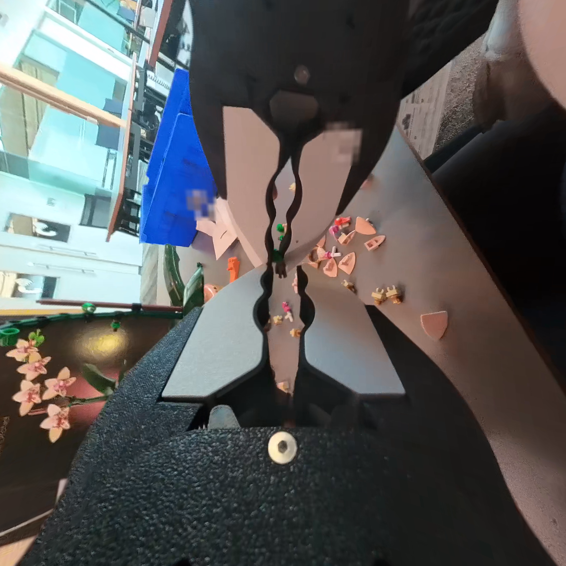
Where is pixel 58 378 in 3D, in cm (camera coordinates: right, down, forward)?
(-27.9, 11.8, 29.5)

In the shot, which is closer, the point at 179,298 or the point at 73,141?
the point at 179,298

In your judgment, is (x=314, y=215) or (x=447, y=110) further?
(x=447, y=110)

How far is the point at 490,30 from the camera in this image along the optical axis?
0.628 feet

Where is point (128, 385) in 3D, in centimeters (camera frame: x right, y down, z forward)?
(-4.3, 2.9, 6.7)

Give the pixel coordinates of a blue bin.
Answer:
(174, 183)

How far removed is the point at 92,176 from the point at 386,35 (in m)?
5.971

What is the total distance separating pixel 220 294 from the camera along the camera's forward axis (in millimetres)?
102

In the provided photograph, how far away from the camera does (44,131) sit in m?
3.984

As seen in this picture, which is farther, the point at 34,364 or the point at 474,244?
the point at 34,364

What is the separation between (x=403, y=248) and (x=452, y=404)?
13.8 cm

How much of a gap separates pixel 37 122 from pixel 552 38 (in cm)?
617.0

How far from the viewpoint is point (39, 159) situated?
3993mm

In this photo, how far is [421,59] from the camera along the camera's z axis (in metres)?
0.225

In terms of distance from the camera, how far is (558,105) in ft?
0.648

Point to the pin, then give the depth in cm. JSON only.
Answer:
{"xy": [281, 269], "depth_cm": 15.0}

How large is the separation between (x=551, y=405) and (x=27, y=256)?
5627mm

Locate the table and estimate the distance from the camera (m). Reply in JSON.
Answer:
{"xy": [429, 275], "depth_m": 0.162}

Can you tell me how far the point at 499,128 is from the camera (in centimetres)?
24.3

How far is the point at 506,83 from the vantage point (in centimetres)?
20.8
